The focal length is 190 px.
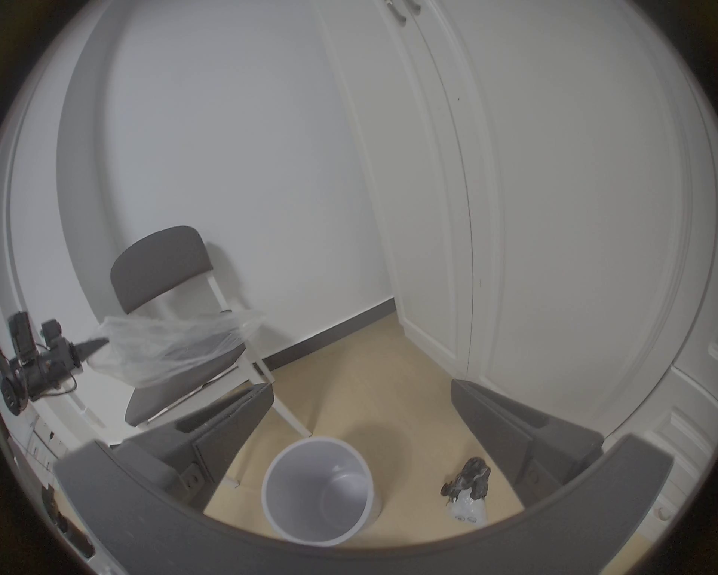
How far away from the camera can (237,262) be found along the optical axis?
716 millimetres

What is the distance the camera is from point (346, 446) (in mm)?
324

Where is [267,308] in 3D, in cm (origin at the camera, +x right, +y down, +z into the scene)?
(-41.2, 8.9, 82.1)

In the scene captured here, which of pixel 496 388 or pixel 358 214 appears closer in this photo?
pixel 496 388

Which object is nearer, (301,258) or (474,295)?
(474,295)

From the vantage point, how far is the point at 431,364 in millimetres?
718

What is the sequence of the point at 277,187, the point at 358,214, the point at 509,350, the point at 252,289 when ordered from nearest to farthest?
the point at 509,350
the point at 277,187
the point at 252,289
the point at 358,214

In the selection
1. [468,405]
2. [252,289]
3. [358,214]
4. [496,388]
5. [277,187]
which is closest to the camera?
[468,405]

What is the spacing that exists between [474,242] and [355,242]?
24.35 inches

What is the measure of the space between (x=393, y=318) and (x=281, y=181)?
34.24 inches

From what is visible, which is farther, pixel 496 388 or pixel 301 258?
pixel 301 258

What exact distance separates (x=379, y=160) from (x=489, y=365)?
631 mm

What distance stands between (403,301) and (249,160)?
0.83 metres

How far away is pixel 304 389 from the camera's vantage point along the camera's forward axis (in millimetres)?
772

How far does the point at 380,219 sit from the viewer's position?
0.64 metres

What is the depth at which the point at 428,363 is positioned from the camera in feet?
2.39

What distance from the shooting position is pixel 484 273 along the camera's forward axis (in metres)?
0.34

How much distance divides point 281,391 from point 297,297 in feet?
1.45

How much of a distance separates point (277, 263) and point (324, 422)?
2.143 ft

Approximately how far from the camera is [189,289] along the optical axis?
2.142 feet

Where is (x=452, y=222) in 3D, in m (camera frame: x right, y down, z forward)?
(0.195, -0.139, 0.367)

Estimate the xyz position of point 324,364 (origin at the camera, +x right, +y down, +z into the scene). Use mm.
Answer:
(-167, 363, 884)

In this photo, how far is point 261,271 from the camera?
2.514ft
